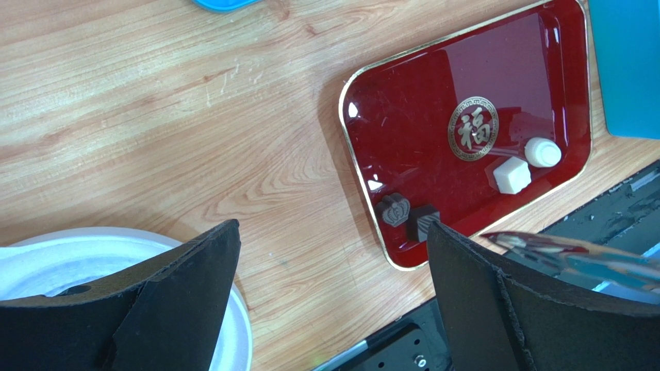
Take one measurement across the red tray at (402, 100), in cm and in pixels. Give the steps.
Real size ~ 17.0 cm
Edges: (448, 35), (514, 212)
Size in pixels = sqrt((514 - 448)**2 + (212 - 35)**2) = 189 px
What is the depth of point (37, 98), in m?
0.183
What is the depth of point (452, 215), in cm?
30.4
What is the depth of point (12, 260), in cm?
18.1
